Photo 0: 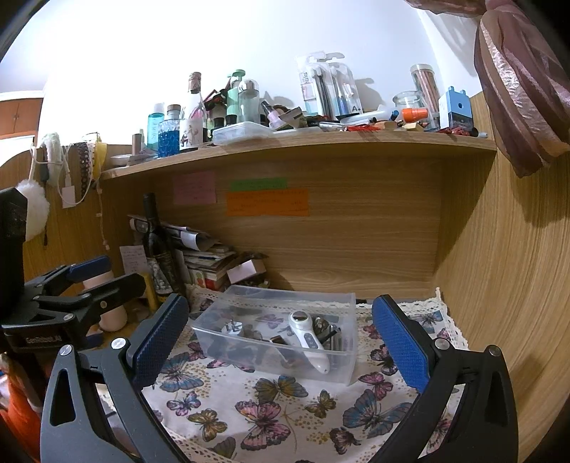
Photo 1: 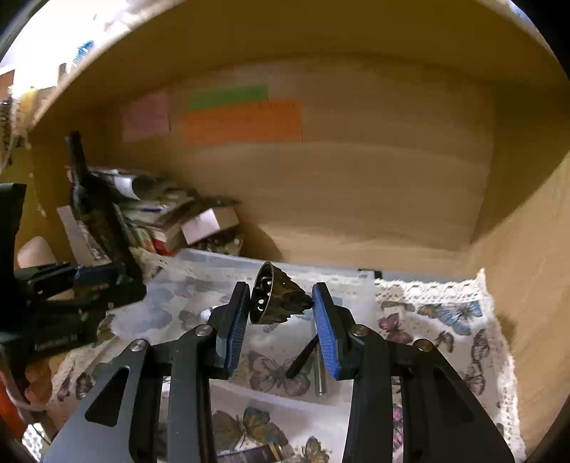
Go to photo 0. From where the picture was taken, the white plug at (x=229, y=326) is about 37.8 centimeters away.
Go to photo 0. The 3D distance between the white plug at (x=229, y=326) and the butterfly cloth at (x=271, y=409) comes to 18.1 centimeters.
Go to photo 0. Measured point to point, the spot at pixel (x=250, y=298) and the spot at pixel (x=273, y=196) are 23.9 centimeters apart.
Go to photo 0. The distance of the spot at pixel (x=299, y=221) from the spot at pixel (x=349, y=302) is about 21.9 centimeters.
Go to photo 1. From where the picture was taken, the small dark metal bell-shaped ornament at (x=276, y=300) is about 10.7 centimeters away.
